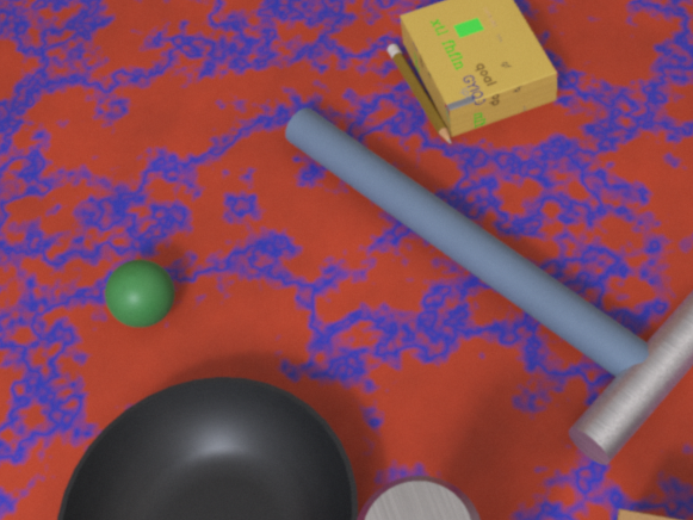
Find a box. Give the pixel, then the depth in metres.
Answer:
(478,59), 0.741 metres

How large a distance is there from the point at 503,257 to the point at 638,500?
0.502 ft

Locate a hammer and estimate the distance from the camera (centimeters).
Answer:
[533, 291], 65.2 centimeters

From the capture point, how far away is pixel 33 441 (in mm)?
669

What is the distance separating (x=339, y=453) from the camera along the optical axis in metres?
0.602

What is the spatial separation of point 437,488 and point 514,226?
258 millimetres

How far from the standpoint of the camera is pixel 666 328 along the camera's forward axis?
630 mm

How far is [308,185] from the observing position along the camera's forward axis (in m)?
0.740

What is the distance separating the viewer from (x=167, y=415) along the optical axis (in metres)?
0.638

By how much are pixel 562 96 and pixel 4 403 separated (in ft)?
1.287

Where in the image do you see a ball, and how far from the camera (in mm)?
[140,293], 669 mm

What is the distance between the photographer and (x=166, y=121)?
782 millimetres

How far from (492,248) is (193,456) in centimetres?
20.3

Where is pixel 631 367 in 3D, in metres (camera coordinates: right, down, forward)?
(0.152, 0.058, 0.621)

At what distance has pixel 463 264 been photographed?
0.679 m

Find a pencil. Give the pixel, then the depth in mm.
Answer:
(419, 92), 760 mm

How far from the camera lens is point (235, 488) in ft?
2.082

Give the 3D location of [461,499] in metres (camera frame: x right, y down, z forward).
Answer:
(0.047, 0.098, 0.481)
